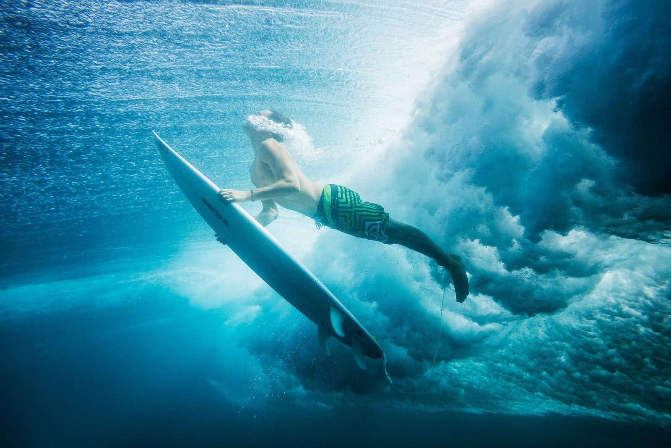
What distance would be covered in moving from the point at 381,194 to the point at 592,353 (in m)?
9.51

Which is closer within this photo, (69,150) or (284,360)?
(69,150)

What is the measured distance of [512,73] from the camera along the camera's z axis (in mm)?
4473

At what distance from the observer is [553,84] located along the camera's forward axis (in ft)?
13.1

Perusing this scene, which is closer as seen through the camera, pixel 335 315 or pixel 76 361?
pixel 335 315

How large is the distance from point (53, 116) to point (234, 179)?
5011 mm

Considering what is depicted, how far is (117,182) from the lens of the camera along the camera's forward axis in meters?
8.09

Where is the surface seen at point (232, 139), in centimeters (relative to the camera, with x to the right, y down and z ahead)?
(-324, -266, 702)

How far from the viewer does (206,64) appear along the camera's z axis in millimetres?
4672

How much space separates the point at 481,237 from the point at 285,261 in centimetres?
528

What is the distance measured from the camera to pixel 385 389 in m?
10.6

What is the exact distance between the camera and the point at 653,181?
11.9ft

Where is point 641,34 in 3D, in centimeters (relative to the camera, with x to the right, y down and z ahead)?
(416, -258, 303)

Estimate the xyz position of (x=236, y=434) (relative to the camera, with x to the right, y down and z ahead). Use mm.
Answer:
(-4985, 10605, 11234)

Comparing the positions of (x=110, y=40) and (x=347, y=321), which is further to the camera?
(x=110, y=40)

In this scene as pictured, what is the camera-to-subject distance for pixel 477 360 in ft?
29.4

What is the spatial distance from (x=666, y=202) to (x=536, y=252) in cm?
200

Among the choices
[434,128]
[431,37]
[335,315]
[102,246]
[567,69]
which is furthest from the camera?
[102,246]

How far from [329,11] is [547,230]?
6178 millimetres

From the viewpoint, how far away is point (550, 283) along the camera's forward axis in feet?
19.0

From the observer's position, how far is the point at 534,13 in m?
3.89

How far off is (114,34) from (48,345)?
62927mm

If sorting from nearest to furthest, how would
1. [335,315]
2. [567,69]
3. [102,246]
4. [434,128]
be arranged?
[335,315] < [567,69] < [434,128] < [102,246]
